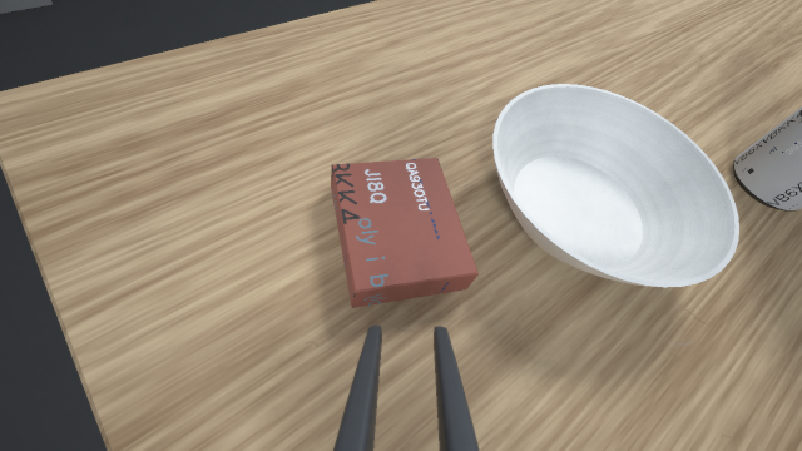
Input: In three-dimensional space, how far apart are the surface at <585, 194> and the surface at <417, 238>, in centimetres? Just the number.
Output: 12.5
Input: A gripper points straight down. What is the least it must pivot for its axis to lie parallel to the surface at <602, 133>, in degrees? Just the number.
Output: 35
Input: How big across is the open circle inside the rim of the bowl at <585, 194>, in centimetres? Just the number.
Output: 13.1
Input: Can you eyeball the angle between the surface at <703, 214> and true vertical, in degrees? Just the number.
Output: 33
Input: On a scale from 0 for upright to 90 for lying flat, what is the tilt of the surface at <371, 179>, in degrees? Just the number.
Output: 90
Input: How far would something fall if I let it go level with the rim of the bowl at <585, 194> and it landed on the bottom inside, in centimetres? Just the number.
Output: 3.6
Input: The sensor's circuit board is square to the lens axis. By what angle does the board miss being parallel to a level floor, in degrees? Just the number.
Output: 33
